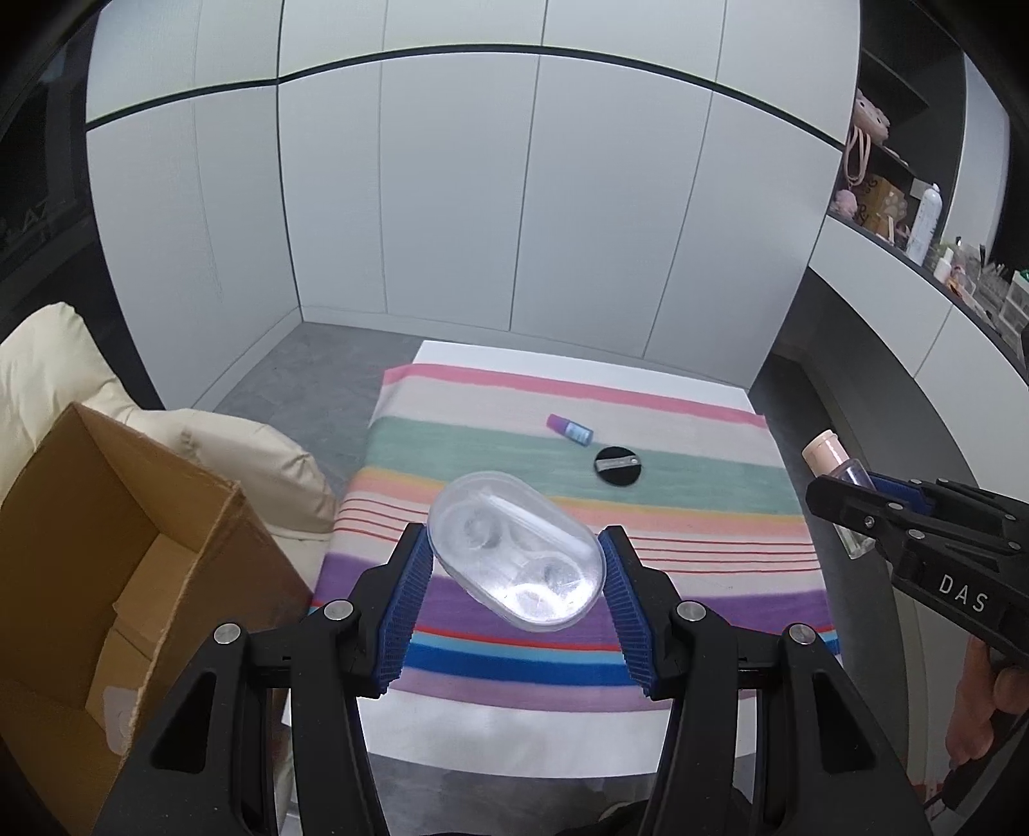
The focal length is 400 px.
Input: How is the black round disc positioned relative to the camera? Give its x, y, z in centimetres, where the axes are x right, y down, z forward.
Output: (12.0, 3.6, 43.0)
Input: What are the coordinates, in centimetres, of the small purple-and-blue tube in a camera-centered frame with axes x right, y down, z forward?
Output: (7.0, -0.6, 46.4)
